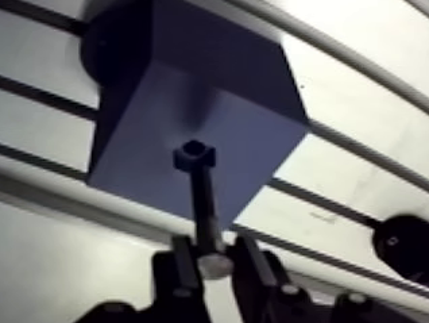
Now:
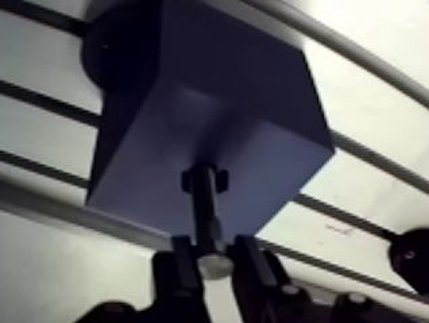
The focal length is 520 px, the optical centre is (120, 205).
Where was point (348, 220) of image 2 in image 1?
[329, 207]
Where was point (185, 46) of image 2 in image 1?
[174, 37]
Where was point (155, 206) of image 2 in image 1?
[150, 184]
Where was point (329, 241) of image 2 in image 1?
[315, 229]
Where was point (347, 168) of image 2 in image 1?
[327, 155]
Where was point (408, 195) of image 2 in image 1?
[387, 182]
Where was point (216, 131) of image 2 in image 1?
[203, 111]
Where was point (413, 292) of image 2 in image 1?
[400, 280]
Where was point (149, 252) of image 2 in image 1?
[147, 245]
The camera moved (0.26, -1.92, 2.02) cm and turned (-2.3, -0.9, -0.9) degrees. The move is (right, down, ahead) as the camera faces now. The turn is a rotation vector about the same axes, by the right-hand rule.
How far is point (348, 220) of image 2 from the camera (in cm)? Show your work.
Same point in image 1: (329, 207)
Lens distortion: too large to triangulate
Depth by eye ≈ 31.9 cm
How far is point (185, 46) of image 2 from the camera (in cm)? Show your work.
Same point in image 1: (174, 37)
Lens distortion: too large to triangulate
Depth by eye ≈ 18.3 cm
